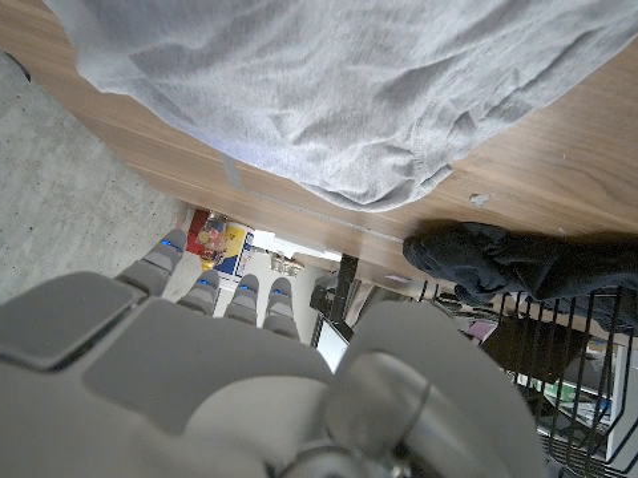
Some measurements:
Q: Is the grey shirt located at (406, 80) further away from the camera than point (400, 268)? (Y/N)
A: N
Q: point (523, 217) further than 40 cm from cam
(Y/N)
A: N
